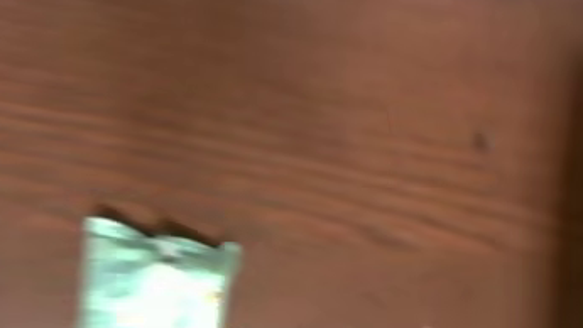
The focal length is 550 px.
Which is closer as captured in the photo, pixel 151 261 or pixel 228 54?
pixel 151 261

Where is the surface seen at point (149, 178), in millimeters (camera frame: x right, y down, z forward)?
(-85, 9, 328)

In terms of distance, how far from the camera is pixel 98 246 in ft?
1.00

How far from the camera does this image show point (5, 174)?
305 mm

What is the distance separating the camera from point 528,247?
395 mm

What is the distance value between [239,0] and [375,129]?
12.6cm

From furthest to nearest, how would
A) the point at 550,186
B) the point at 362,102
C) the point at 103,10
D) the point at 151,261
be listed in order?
the point at 550,186 > the point at 362,102 > the point at 103,10 > the point at 151,261

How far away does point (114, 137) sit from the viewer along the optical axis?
32.6 centimetres

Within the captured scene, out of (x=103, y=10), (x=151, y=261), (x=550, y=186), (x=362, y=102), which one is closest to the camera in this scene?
(x=151, y=261)

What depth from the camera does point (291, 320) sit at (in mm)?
338

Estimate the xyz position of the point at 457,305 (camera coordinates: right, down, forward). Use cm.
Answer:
(11.1, 9.5, 37.1)

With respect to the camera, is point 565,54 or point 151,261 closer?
point 151,261

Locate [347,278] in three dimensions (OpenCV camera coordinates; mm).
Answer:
(35, 73, 352)

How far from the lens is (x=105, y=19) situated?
13.28 inches

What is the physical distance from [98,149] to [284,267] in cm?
13.3

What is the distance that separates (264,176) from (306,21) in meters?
0.11

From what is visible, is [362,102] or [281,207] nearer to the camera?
[281,207]

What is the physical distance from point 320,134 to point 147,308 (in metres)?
0.15

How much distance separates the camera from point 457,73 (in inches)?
15.88

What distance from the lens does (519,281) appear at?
388 millimetres

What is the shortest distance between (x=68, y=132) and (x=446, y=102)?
0.839 ft

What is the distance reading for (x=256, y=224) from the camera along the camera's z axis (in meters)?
0.34

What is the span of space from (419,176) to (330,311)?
111mm
